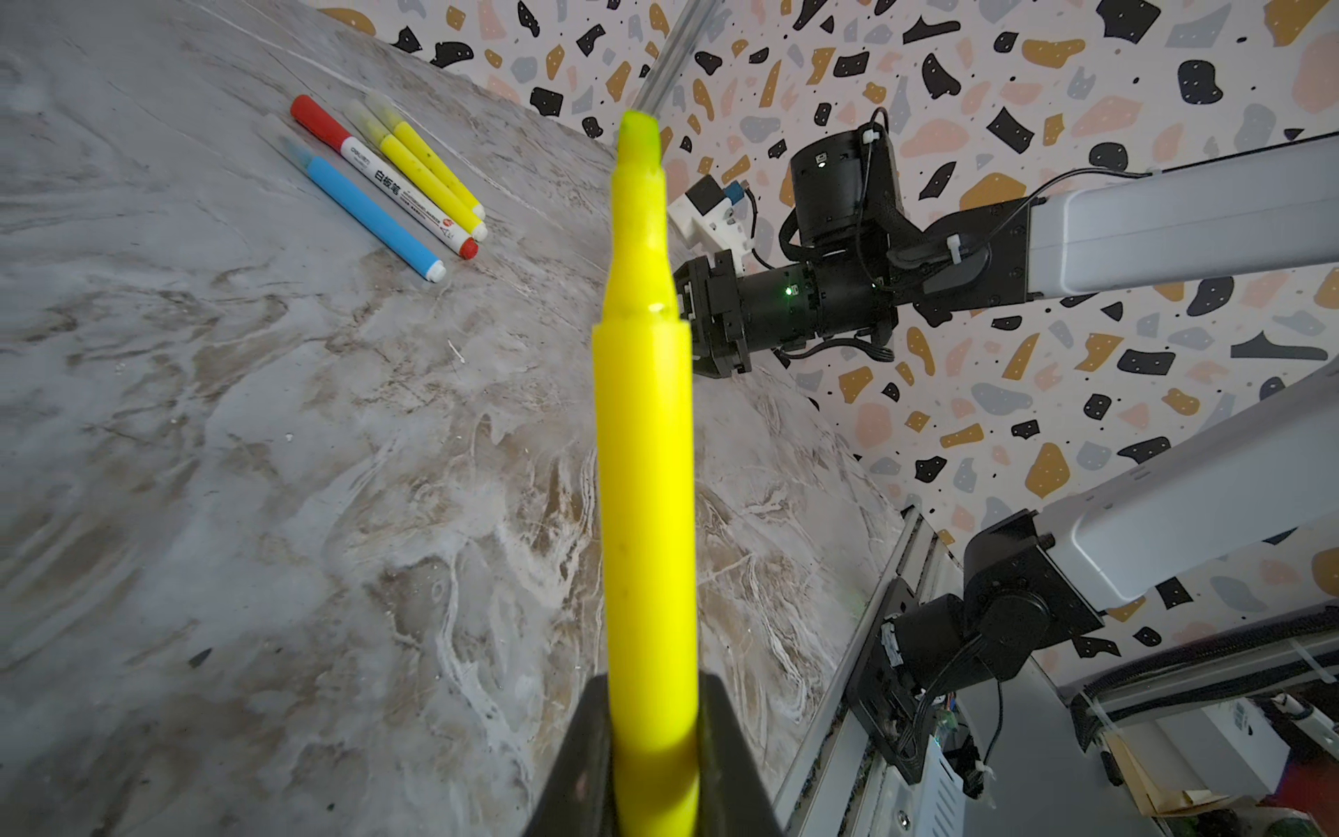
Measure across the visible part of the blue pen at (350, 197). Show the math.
Physical span ≈ 15.2 cm
Opposite edges: (262, 120), (442, 277)
Span in the image = √((442 - 262)² + (277 - 120)²) = 239 px
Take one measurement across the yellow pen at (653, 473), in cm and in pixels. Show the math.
Physical span ≈ 1.3 cm
Opposite edges: (598, 476), (692, 472)
Span in the image = √((692 - 598)² + (476 - 472)²) = 94 px
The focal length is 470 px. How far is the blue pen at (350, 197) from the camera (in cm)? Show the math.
Depth = focal length × physical span / span in the image = 470 × 15.2 / 239 = 29.9 cm
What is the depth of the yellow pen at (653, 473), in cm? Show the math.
Depth = focal length × physical span / span in the image = 470 × 1.3 / 94 = 6.5 cm
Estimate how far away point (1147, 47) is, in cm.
48.6
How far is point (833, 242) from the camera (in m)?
0.348
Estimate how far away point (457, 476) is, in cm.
25.1
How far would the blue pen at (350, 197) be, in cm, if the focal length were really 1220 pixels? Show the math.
Depth = focal length × physical span / span in the image = 1220 × 15.2 / 239 = 77.6 cm
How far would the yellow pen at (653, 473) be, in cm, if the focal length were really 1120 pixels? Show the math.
Depth = focal length × physical span / span in the image = 1120 × 1.3 / 94 = 15.5 cm
